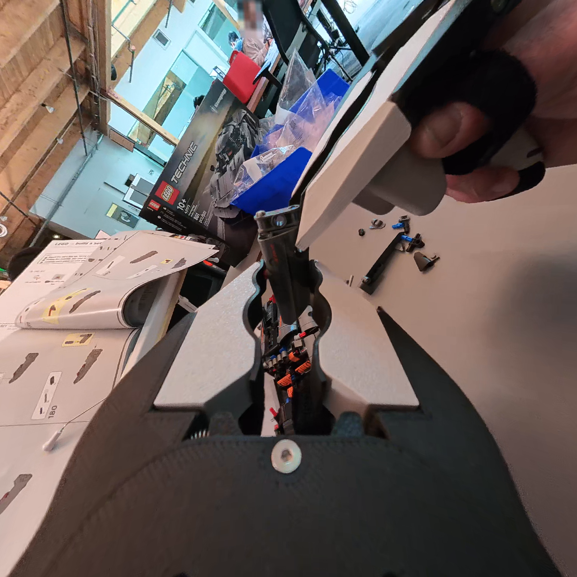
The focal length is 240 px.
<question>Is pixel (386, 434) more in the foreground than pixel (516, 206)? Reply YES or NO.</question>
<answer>YES</answer>
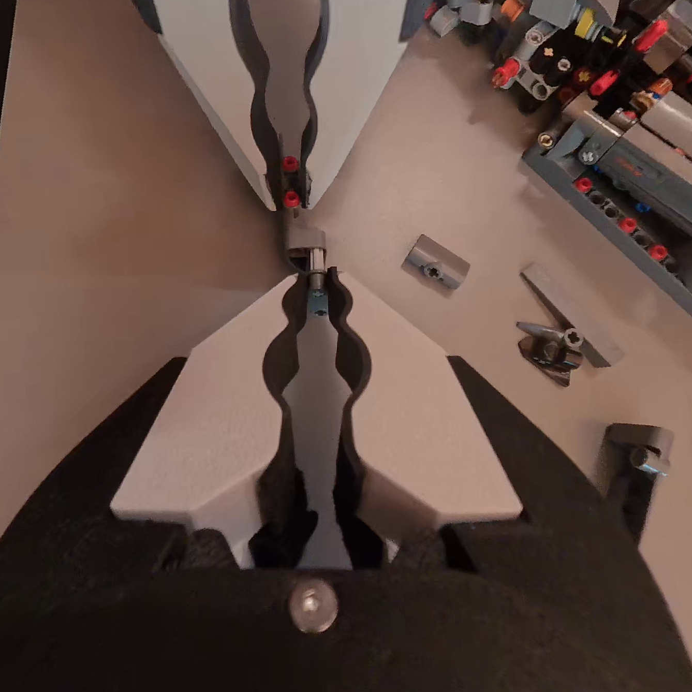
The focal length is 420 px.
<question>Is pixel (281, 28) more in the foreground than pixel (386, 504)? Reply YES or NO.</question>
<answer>NO</answer>
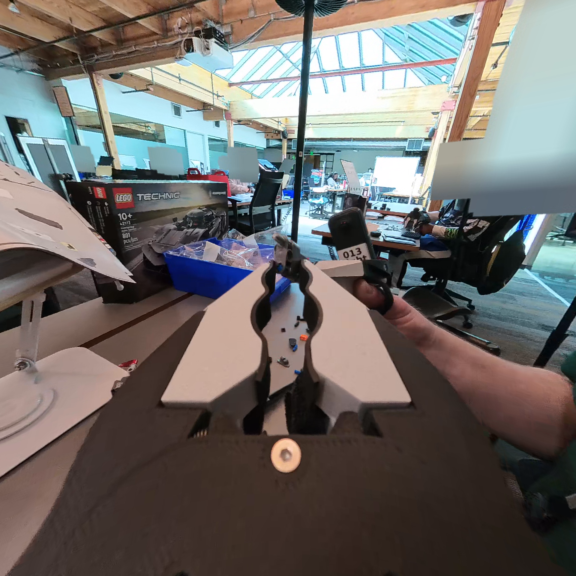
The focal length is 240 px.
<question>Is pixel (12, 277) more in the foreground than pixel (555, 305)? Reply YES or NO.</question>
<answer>YES</answer>
